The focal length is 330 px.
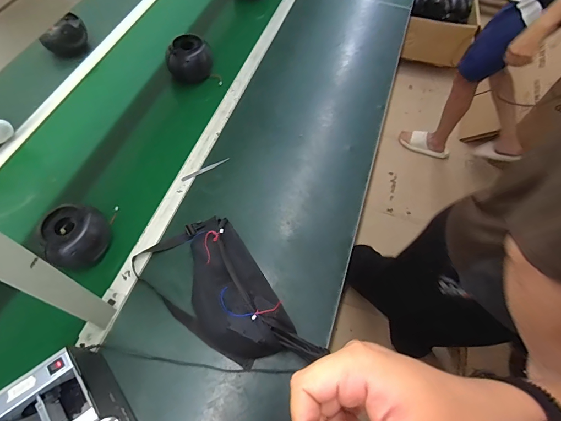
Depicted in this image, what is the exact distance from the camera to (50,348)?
2.322 ft

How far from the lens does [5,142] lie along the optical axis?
821mm

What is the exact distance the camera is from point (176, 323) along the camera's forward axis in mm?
642

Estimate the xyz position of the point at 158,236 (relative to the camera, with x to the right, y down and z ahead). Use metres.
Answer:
(-0.274, 0.057, 0.733)

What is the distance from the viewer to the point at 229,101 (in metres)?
0.956

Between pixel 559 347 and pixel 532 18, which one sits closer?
pixel 559 347

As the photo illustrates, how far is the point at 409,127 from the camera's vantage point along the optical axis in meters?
2.162

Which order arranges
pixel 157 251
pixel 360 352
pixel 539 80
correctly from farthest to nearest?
pixel 539 80
pixel 157 251
pixel 360 352

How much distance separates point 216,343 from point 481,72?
1.495 meters

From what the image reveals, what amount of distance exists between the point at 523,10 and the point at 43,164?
1.640 m

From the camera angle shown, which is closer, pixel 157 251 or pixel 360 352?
pixel 360 352

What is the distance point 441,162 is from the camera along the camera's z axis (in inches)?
72.78

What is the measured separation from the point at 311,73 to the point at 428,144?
118.9cm

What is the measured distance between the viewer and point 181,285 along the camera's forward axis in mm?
680

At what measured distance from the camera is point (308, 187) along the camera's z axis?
32.77 inches

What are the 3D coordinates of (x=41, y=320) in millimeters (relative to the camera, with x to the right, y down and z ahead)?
(-527, 242, 702)

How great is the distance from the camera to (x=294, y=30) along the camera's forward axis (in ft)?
3.833

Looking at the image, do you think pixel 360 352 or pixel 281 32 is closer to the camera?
pixel 360 352

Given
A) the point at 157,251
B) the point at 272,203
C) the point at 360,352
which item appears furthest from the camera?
the point at 272,203

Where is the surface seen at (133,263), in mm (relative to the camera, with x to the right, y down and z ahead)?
(-311, 112, 687)

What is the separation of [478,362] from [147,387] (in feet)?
4.064

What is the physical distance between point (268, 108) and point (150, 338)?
2.157 feet

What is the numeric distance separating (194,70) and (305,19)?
516 mm
